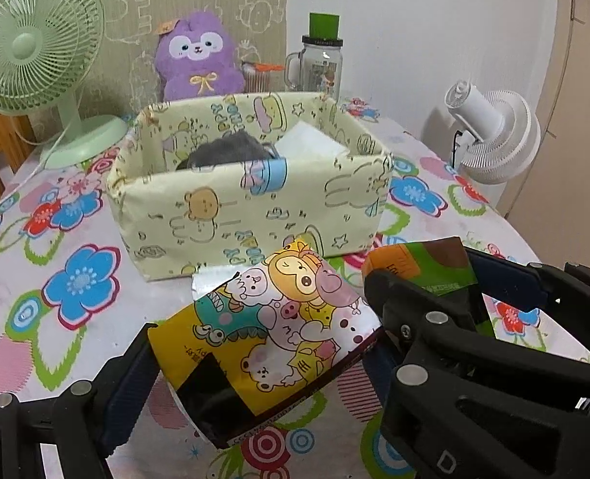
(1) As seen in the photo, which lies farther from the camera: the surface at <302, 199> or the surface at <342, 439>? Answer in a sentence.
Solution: Of the surface at <302, 199> and the surface at <342, 439>, the one sitting further away is the surface at <302, 199>.
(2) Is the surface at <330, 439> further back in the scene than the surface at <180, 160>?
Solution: no
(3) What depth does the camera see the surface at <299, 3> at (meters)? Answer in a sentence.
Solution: From the viewpoint of this photo, the surface at <299, 3> is 0.467 m away.
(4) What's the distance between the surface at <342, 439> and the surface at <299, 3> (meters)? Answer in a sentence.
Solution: Measured point to point, the surface at <342, 439> and the surface at <299, 3> are 0.681 m apart.
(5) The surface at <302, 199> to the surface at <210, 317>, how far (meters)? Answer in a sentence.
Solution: The surface at <210, 317> lies at a distance from the surface at <302, 199> of about 0.119 m.
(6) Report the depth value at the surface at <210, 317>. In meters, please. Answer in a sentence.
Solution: The distance between the camera and the surface at <210, 317> comes out to 0.095 m.
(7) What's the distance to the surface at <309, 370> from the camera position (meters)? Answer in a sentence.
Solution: The distance between the lens and the surface at <309, 370> is 0.091 m.
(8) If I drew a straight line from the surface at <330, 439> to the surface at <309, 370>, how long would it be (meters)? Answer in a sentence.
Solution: In the real scene, the surface at <330, 439> and the surface at <309, 370> are separated by 0.102 m, point to point.
